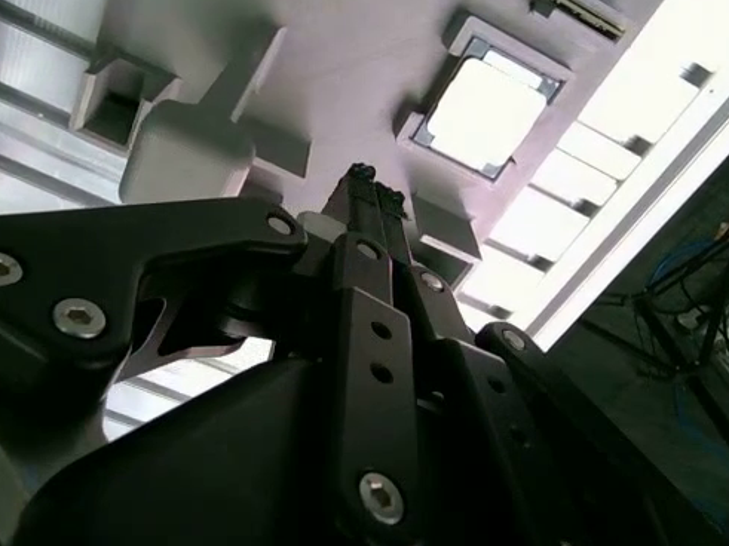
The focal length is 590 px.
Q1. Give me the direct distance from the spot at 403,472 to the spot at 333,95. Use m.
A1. 0.234

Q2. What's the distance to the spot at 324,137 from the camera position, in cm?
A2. 28.8

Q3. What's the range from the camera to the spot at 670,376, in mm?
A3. 1079

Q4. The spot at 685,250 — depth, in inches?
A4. 51.9

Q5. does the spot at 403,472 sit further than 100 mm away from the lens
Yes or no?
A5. no

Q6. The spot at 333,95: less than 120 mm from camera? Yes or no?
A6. no

